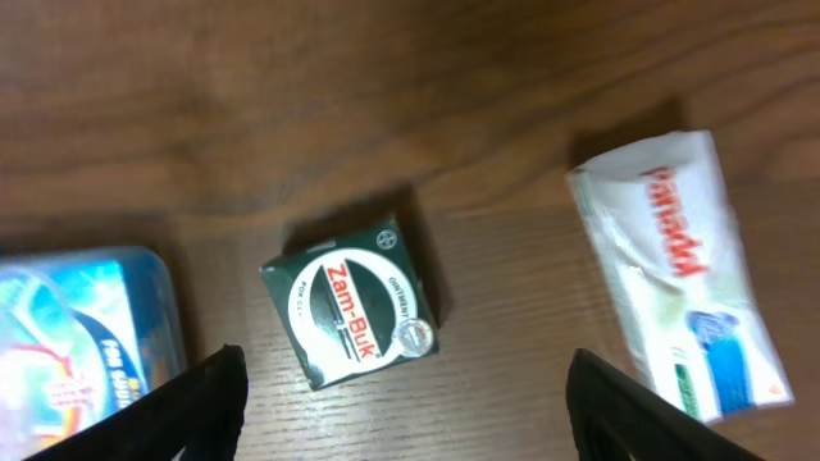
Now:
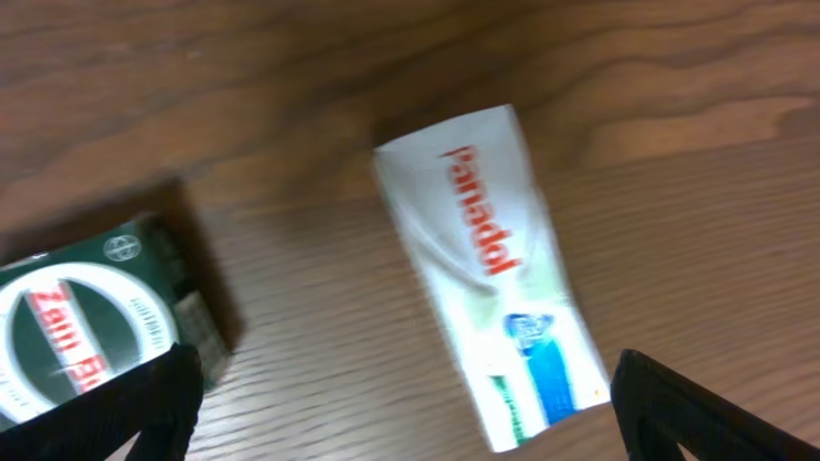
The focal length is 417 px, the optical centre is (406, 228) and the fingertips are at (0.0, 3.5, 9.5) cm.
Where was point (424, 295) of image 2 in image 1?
[606, 289]
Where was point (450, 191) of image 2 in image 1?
[647, 204]
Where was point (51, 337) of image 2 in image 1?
[338, 300]
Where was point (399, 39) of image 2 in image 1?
[596, 69]
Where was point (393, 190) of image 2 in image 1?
[592, 201]
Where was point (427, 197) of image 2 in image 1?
[625, 209]
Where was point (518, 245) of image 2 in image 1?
[706, 253]
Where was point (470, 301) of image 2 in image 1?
[657, 298]
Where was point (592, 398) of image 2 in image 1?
[767, 395]
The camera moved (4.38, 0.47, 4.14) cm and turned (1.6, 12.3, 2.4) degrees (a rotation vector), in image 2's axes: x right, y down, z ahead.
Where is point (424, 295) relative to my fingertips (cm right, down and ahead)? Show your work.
Match in image 1: (606, 289)
Lens distortion: small
With the camera's turn undone = (606, 289) rotated by (-1.6, -12.3, -2.4) degrees = (508, 290)
Disparity in x = 508 - 424 = 84 px
Pixels from centre = 508 - 406 = 102 px
Depth = (focal length * move right - pixels from centre * move ahead) / disparity = (417 * 4.38 - 102 * 4.14) / 84 = (1826.46 - 422.28) / 84 = 1404.18 / 84 = 16.7 cm
Right of the camera = (x - centre x) * depth / focal length = (424 - 406) * 16.7 / 417 = 0.7 cm
Down from the camera = (y - centre y) * depth / focal length = (295 - 228) * 16.7 / 417 = 2.7 cm
From the fingertips = (right, down, depth) - fingertips = (0.7, 2.7, 16.7) - (0.0, 3.5, 9.5) = (0.7, -0.8, 7.2) cm
Between the fingers? no
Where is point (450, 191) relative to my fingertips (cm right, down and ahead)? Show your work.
Match in image 1: (647, 204)
Lens distortion: small
With the camera's turn undone = (647, 204) rotated by (-1.6, -12.3, -2.4) degrees = (538, 210)
Disparity in x = 538 - 450 = 88 px
Pixels from centre = 538 - 406 = 132 px
Depth = (focal length * move right - pixels from centre * move ahead) / disparity = (417 * 4.38 - 132 * 4.14) / 88 = (1826.46 - 546.48) / 88 = 1279.98 / 88 = 14.5 cm
Right of the camera = (x - centre x) * depth / focal length = (450 - 406) * 14.5 / 417 = 1.5 cm
Down from the camera = (y - centre y) * depth / focal length = (191 - 228) * 14.5 / 417 = -1.3 cm
From the fingertips = (right, down, depth) - fingertips = (1.5, -1.3, 14.5) - (0.0, 3.5, 9.5) = (1.5, -4.8, 5.0) cm
Between the fingers? no
